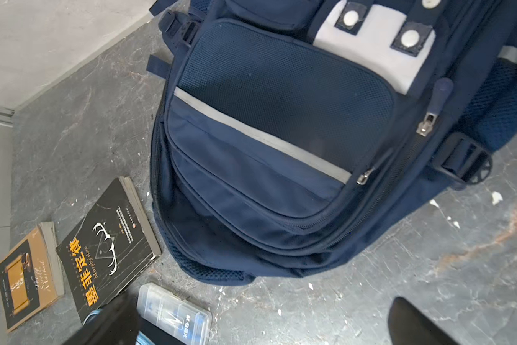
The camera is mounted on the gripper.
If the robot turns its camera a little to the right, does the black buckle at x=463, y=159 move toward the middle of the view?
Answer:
Yes
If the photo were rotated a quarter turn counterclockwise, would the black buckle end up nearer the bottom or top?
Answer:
Top
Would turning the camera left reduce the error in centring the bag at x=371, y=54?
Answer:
No
